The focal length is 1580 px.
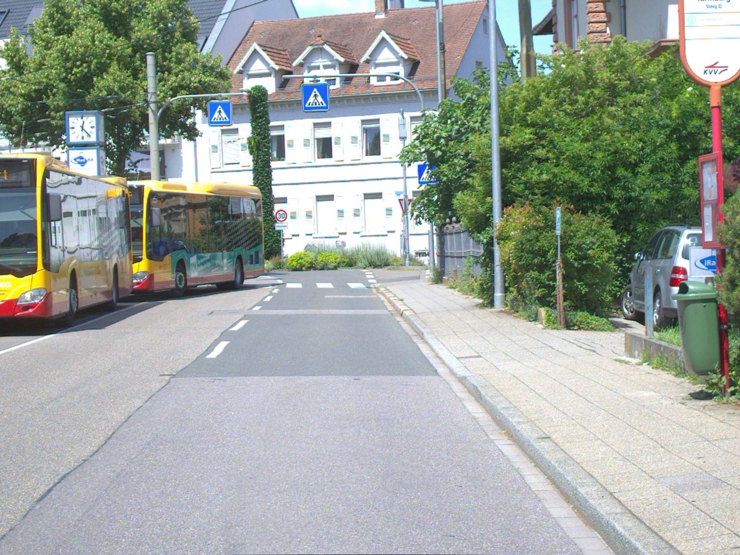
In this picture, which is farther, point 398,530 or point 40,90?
point 40,90

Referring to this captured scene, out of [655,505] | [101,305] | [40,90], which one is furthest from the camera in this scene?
[40,90]

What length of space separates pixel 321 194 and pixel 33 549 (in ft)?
234

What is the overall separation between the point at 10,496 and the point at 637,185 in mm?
19457

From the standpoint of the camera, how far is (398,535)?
828cm

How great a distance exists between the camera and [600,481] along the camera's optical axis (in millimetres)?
9342

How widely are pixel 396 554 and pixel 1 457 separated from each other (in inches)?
174

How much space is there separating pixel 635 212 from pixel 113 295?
10.7 m

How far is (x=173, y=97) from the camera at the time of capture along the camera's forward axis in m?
56.5

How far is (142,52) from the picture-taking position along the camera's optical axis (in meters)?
57.5

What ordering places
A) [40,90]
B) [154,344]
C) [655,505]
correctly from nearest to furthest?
[655,505] < [154,344] < [40,90]

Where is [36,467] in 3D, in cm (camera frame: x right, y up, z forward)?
(-222, -126, 1052)

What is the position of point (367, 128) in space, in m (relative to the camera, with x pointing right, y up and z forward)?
(-0.12, 7.29, 77.98)

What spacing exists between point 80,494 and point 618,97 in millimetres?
19612

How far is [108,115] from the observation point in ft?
157

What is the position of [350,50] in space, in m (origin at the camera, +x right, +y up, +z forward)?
(-0.95, 11.17, 78.48)

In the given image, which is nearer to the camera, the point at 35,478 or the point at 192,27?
the point at 35,478

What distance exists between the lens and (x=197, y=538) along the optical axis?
26.5 feet

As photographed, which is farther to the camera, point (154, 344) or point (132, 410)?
point (154, 344)

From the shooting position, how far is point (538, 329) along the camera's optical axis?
76.7 feet

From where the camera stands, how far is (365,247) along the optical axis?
239ft

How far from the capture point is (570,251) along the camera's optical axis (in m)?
23.7

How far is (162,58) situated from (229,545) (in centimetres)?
4613
